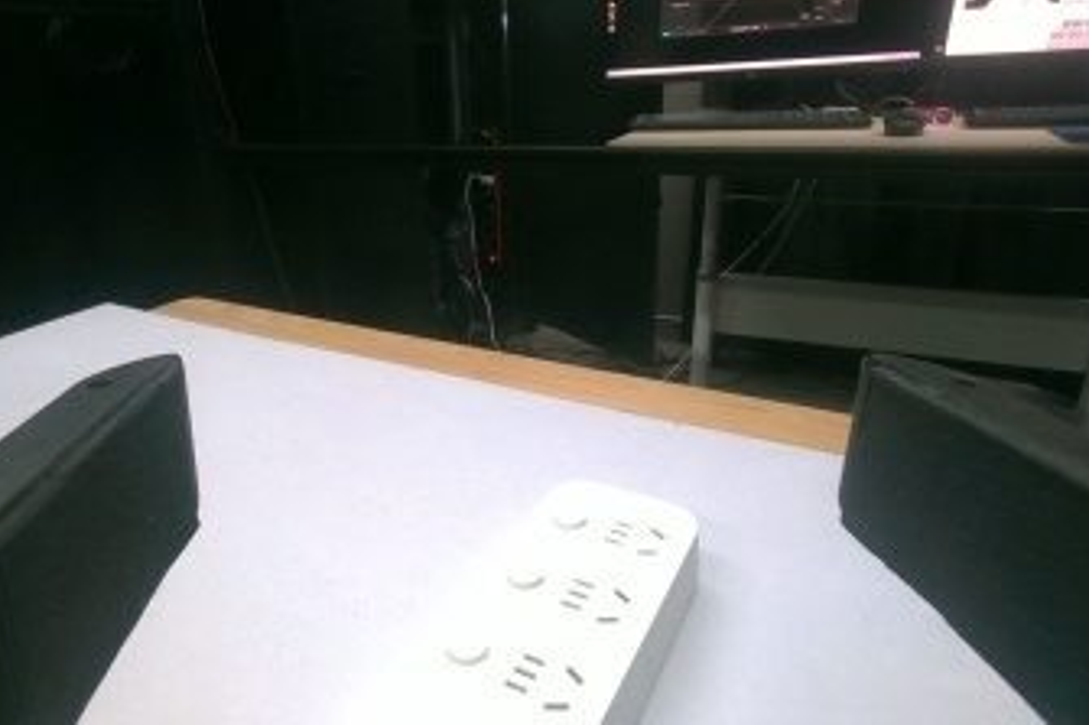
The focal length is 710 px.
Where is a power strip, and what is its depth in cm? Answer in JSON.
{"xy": [564, 619], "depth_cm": 25.5}
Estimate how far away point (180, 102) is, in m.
1.511
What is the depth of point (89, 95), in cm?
131.9
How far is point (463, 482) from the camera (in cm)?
40.2
